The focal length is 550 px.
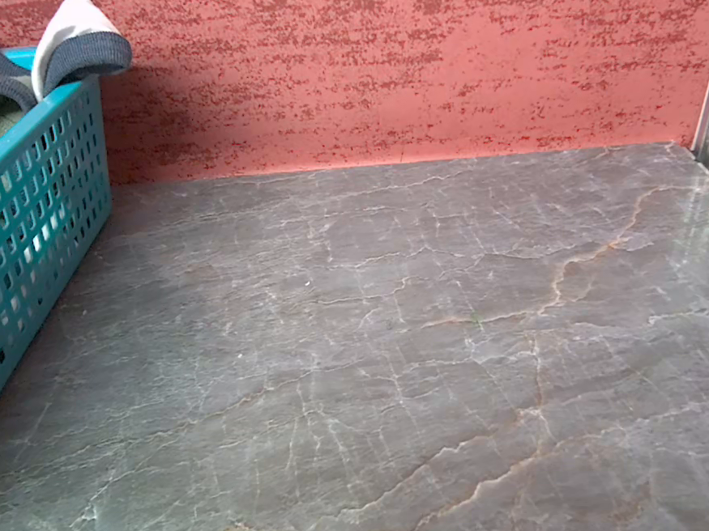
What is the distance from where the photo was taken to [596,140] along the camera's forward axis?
45.6 cm

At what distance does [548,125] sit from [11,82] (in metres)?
0.374

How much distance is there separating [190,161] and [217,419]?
0.272 metres

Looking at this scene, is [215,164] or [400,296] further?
[215,164]

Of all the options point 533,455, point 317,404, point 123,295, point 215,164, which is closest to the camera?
point 533,455

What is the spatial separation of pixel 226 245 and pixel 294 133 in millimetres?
127

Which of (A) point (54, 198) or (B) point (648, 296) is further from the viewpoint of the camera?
(A) point (54, 198)

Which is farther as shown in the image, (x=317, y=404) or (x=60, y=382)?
(x=60, y=382)

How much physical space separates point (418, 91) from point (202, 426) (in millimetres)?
293

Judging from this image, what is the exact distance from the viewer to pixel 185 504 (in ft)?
0.775

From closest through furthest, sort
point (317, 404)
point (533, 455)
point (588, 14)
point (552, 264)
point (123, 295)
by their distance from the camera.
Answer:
1. point (533, 455)
2. point (317, 404)
3. point (552, 264)
4. point (123, 295)
5. point (588, 14)

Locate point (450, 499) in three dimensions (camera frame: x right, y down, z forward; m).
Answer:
(0.040, 0.089, 0.217)

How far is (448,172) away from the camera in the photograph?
1.398ft

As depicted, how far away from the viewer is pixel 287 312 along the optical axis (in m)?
0.322

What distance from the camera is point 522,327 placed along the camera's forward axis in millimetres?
286

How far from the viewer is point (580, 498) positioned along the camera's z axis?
20.8cm

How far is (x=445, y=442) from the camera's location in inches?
9.39

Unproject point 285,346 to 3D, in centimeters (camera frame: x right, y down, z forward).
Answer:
(-3.5, 4.1, 30.0)

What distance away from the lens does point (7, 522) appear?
0.802 feet

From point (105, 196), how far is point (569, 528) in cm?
36.3

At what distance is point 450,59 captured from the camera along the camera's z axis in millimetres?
423

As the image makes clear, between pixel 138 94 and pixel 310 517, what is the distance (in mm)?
351

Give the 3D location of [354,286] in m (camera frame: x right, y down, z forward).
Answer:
(0.002, 0.012, 0.331)
